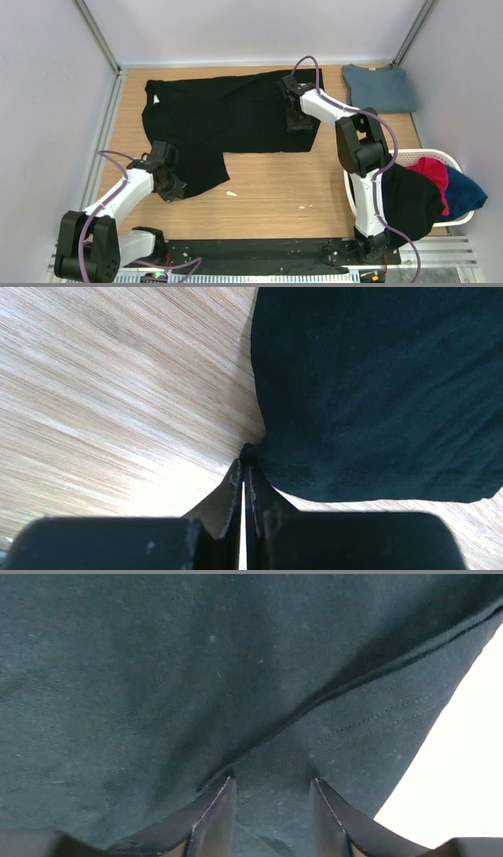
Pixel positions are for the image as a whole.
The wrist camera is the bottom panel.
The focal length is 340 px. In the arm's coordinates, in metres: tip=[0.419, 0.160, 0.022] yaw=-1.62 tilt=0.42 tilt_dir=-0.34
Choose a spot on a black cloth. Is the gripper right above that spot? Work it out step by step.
Black cloth: pixel (216, 652)
Going straight down, the gripper lands at: (269, 783)
Error right in the picture ≈ -0.019 m
Error up in the picture ≈ 0.058 m
Picture right, in the arm's axes = (cos(yaw), sin(yaw)) = (cos(-1.62), sin(-1.62)) = (-0.049, -0.999)
Picture up, in the arm's axes = (-sin(yaw), cos(yaw)) = (0.999, -0.049)
Move = error right × picture right + error up × picture up = -0.019 × (-0.049, -0.999) + 0.058 × (0.999, -0.049) = (0.059, 0.016) m
New position = tip + move = (0.419, 0.160) + (0.059, 0.016) = (0.478, 0.176) m
Distance to move = √(0.059² + 0.016²) = 0.061 m
Lined up (within 0.02 m)? 0.061 ≥ 0.02, so no
